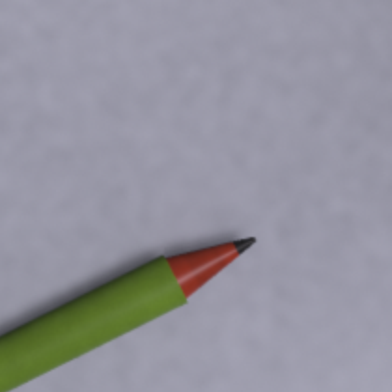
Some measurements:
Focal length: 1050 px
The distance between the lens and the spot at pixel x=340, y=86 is 240 mm.
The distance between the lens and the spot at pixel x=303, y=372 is 252 mm.
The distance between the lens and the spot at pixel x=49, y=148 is 231 mm.
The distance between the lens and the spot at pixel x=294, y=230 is 245 mm.
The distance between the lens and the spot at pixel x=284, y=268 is 246 mm.
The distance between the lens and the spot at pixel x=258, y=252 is 244 mm.
